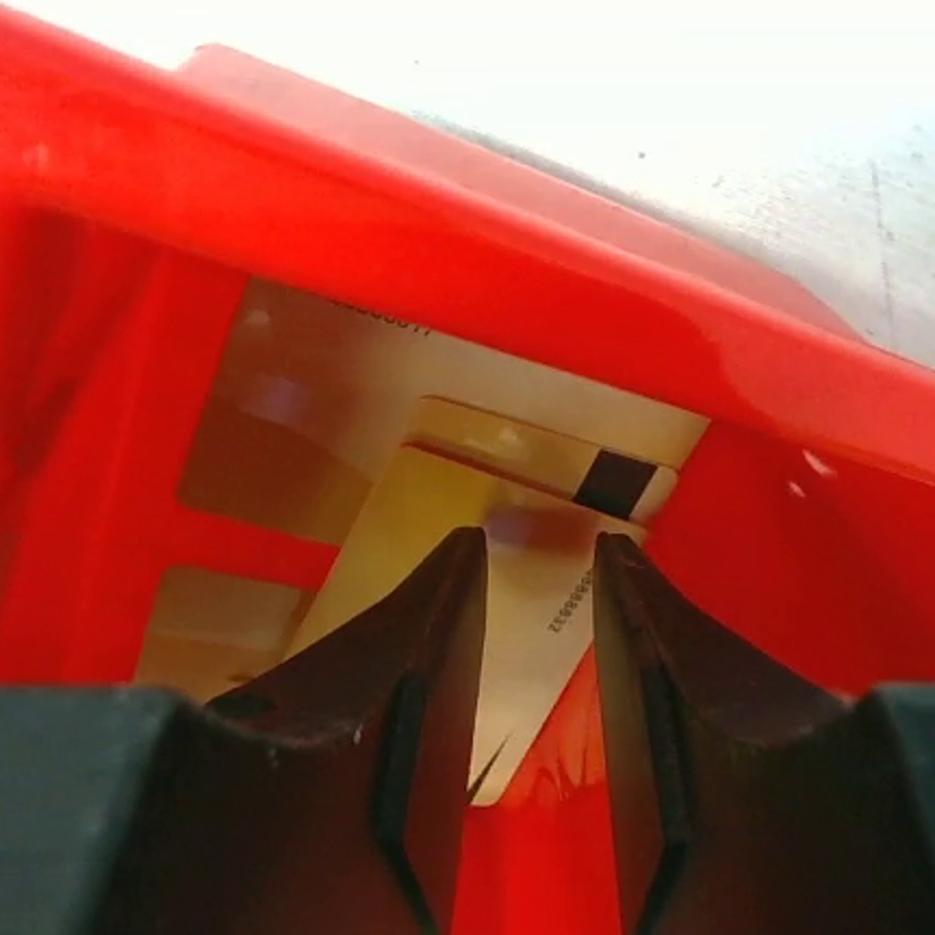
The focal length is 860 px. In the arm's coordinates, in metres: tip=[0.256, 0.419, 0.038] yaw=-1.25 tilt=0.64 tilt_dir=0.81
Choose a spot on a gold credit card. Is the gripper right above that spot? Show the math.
Gold credit card: pixel (426, 497)
Spot straight below the gripper: (562, 522)
Offset right in the image ≈ -0.022 m
Offset up in the image ≈ 0.006 m
Image right, in the arm's axes = (cos(yaw), sin(yaw)) = (cos(-1.25), sin(-1.25)) = (0.315, -0.949)
Image up, in the arm's axes = (-sin(yaw), cos(yaw)) = (0.949, 0.315)
Move = offset right · image right + offset up · image up = -0.022 · (0.315, -0.949) + 0.006 · (0.949, 0.315) = (-0.001, 0.023) m
Goal = tip + move = (0.256, 0.419) + (-0.001, 0.023) = (0.255, 0.442) m
Length of the move = √((-0.001)² + 0.023²) = 0.023 m
Lined up (within 0.02 m)? 0.023 ≥ 0.02, so no
